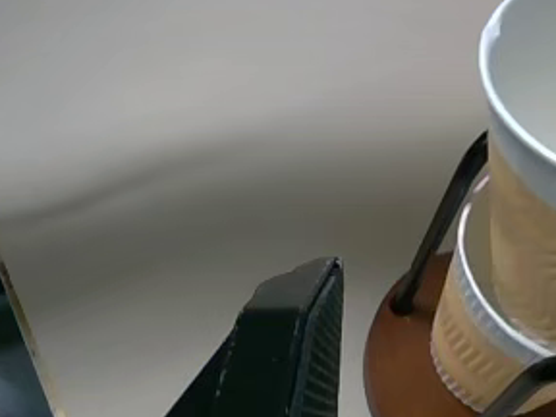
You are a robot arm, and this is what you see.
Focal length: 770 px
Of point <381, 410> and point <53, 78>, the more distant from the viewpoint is point <53, 78>.
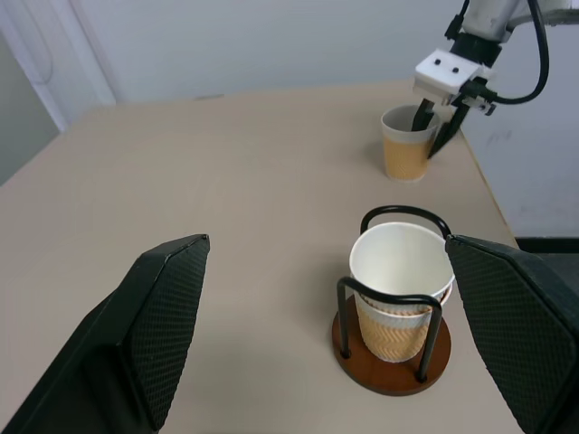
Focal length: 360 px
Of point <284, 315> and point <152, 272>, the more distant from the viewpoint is point <284, 315>.
